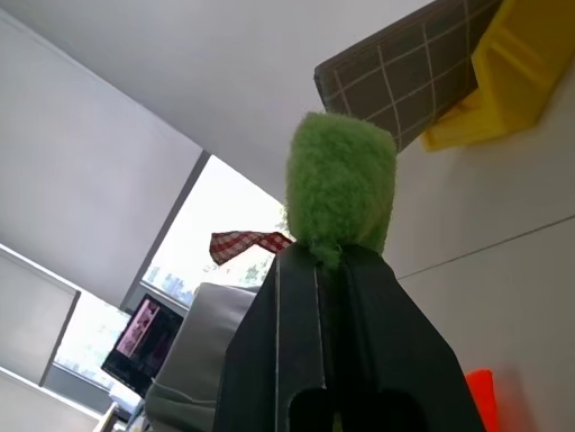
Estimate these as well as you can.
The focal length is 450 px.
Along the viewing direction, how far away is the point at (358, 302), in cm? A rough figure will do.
7 cm.
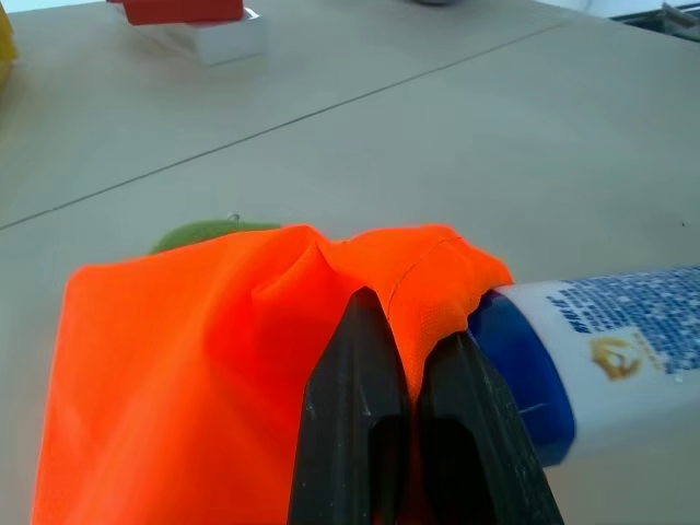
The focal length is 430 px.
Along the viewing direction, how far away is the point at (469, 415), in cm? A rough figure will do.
6 cm.
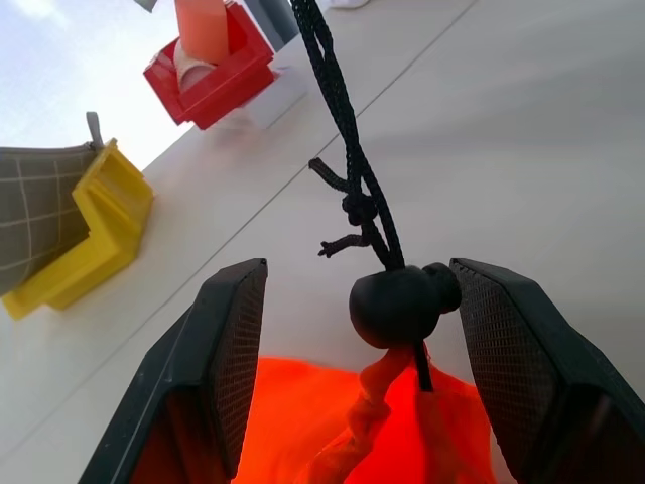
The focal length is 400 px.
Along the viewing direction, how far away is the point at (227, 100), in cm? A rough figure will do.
40 cm.
